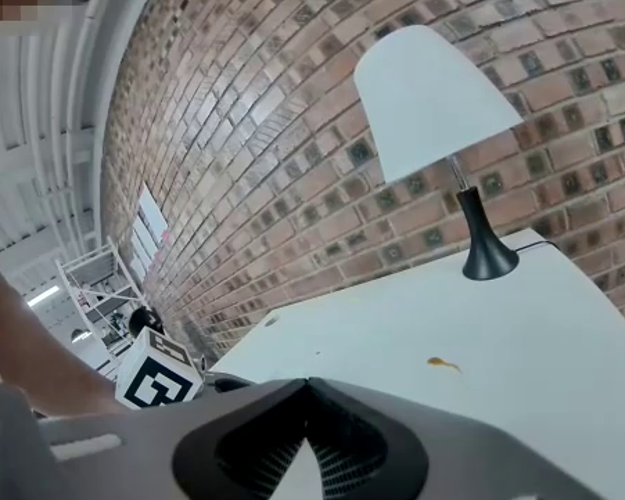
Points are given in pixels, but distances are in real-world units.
How distant is the point at (175, 298) from the point at (294, 287)? A rough figure will do.
1116 millimeters.

The point at (175, 298): more than 2000 millimeters from the lens or not?
Nope.

Which sits closer to the camera, the point at (383, 190) or the point at (294, 287), in this frame?
The point at (383, 190).

